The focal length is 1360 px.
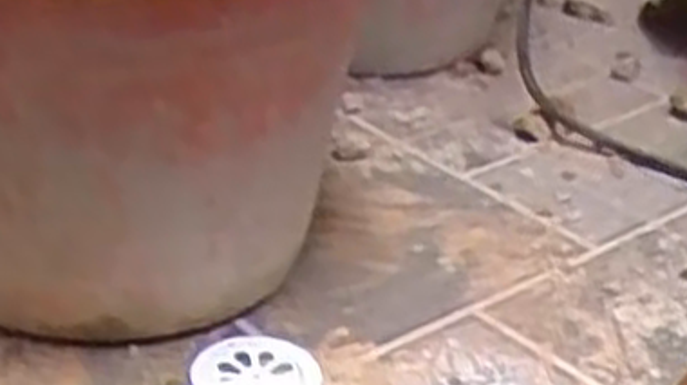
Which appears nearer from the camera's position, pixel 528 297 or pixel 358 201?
pixel 528 297

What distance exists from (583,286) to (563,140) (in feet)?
0.56

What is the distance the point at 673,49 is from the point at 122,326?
546mm

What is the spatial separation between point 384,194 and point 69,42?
29.4 cm

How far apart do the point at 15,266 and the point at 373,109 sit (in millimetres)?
336

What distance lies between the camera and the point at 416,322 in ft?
2.11

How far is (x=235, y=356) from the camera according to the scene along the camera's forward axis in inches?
23.63

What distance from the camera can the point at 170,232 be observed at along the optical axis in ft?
1.86

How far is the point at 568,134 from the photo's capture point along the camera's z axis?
84.2cm

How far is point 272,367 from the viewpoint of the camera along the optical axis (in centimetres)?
59.6

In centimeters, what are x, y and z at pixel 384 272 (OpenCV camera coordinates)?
(2.1, 4.0, 68.7)

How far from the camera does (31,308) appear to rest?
59.1 centimetres

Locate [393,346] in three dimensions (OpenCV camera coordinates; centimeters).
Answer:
(2.3, 7.1, 62.2)

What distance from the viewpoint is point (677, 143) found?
84.9 cm

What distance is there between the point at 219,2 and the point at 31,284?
160 millimetres

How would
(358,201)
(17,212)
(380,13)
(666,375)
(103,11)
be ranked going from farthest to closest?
(380,13), (358,201), (666,375), (17,212), (103,11)

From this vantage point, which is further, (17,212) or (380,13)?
(380,13)

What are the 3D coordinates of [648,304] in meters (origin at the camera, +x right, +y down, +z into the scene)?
(0.153, 0.056, 0.679)

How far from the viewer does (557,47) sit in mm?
994

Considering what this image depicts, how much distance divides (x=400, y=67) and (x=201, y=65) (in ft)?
1.28

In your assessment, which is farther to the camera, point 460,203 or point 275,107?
point 460,203

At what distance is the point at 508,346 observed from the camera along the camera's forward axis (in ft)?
2.07

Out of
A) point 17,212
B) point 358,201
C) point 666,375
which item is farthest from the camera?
point 358,201
